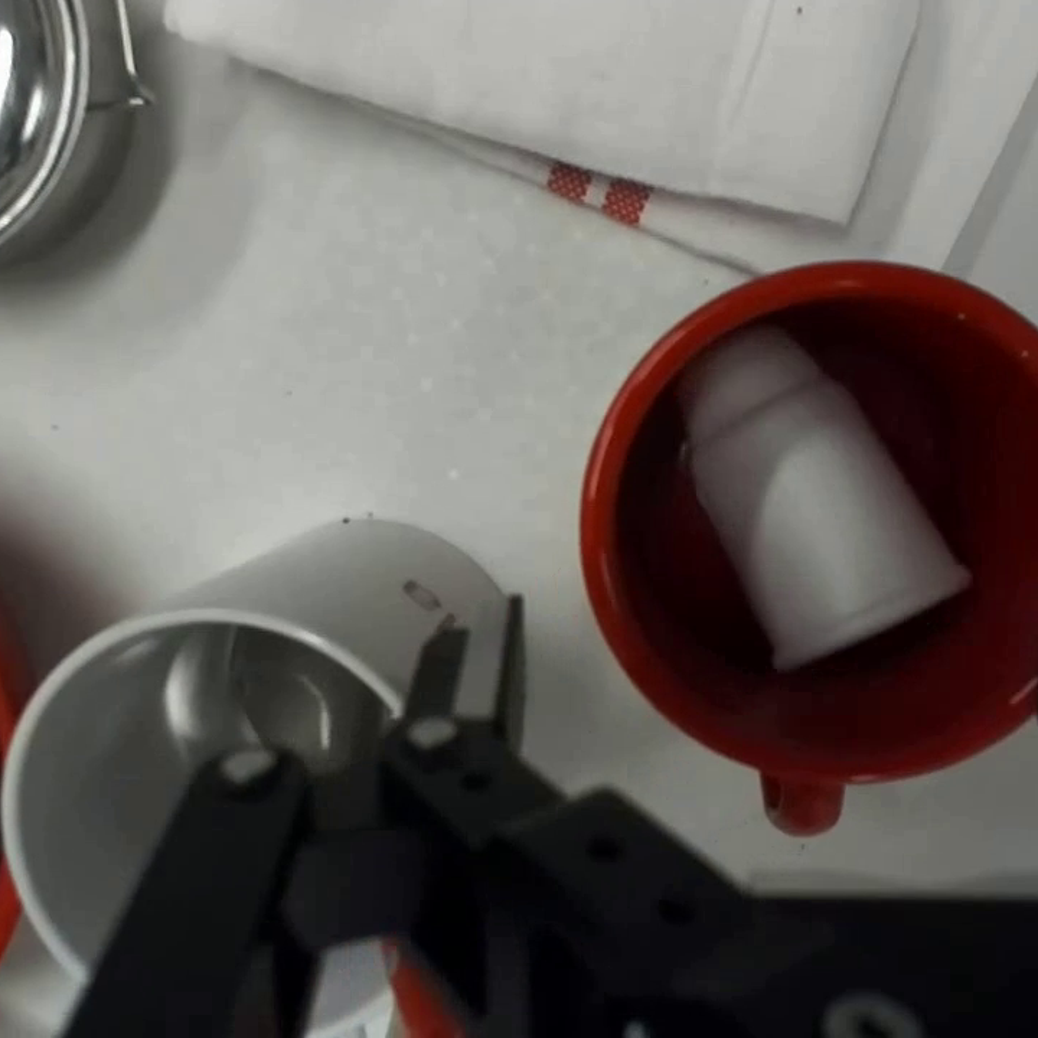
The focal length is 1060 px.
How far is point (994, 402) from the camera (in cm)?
21.1
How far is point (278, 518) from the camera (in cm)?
27.5
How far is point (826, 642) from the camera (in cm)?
20.9
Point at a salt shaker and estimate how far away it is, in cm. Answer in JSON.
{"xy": [819, 505], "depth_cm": 21.1}
